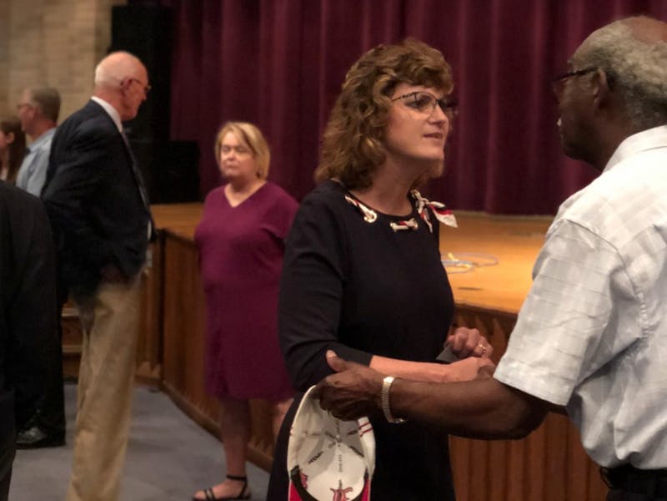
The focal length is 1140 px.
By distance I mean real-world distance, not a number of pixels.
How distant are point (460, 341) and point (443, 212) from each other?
329 mm

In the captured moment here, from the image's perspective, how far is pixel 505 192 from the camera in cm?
633

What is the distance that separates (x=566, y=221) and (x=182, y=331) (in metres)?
4.07

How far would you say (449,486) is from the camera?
6.57ft

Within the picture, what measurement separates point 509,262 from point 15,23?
570 centimetres

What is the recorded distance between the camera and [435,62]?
2.04 m

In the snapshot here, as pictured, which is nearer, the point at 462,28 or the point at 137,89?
the point at 137,89

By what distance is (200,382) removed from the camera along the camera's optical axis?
5.09 metres

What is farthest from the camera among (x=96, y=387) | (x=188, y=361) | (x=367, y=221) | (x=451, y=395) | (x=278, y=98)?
(x=278, y=98)

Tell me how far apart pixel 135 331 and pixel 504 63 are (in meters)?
3.39

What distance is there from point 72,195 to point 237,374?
97 centimetres

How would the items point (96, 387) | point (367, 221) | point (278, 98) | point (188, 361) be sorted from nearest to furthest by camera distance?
point (367, 221), point (96, 387), point (188, 361), point (278, 98)

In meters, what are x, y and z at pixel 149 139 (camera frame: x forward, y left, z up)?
(7.48, 1.21, 0.73)

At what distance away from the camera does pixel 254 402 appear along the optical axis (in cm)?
450

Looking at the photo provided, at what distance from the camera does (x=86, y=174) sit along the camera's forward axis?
11.1 feet

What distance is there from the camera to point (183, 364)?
532cm

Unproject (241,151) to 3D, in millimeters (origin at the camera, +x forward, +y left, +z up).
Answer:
(4109, 333, 357)

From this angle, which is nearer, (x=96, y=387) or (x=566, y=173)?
(x=96, y=387)

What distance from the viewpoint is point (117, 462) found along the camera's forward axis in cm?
360

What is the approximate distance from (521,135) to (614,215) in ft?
16.5

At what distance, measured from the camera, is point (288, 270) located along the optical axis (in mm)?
1904

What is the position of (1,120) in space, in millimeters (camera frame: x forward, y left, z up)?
(5180, 1512, 590)

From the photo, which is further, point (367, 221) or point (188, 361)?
point (188, 361)
